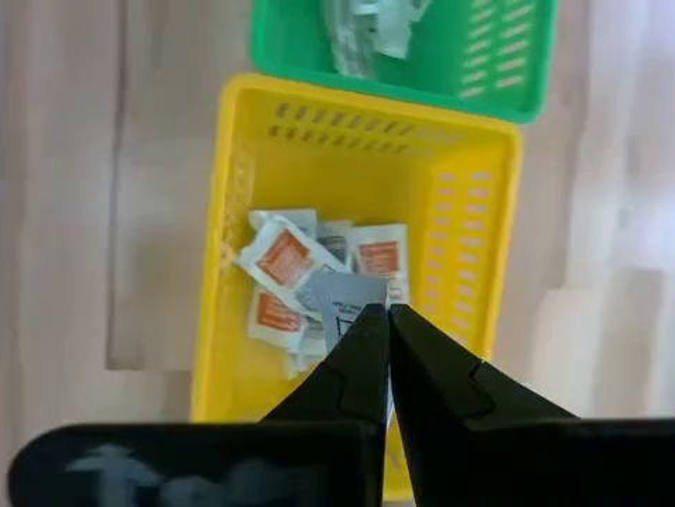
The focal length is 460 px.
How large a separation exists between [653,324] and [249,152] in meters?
0.257

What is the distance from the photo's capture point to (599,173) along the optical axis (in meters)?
0.249

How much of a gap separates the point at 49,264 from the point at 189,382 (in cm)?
7.8

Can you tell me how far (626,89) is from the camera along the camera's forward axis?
0.809 ft

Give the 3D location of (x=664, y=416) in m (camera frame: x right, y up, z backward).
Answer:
(0.209, -0.104, -0.283)

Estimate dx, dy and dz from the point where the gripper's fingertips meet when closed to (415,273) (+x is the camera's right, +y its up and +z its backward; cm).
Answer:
(2.4, 0.8, -11.8)

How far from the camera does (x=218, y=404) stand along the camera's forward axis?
19.6 cm

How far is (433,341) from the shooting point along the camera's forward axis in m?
0.086

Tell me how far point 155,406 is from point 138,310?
1.79 inches

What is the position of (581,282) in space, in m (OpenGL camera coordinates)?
(0.139, -0.016, -0.256)

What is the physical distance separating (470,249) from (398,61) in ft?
0.307

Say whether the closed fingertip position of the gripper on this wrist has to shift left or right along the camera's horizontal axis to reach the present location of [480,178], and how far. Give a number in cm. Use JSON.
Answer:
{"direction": "right", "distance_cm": 4.5}

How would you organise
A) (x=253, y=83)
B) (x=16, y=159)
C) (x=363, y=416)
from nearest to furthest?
(x=363, y=416), (x=253, y=83), (x=16, y=159)

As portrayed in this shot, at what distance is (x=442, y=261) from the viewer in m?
0.211

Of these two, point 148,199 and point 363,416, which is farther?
point 148,199

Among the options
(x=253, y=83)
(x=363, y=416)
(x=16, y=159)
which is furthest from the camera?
(x=16, y=159)

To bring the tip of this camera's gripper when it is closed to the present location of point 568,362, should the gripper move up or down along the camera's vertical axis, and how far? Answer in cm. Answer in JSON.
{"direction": "down", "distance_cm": 4.5}

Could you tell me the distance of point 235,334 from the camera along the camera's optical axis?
20.9cm

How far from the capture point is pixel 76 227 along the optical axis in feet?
0.640

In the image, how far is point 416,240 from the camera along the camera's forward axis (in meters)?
0.226

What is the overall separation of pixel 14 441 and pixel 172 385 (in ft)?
0.221

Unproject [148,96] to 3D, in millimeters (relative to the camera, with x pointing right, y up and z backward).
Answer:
(-79, 66, -195)

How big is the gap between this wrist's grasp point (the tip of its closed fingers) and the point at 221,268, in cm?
8.1

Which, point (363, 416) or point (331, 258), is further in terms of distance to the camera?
point (331, 258)

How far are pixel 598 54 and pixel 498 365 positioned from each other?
177 mm

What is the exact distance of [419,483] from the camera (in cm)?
8.2
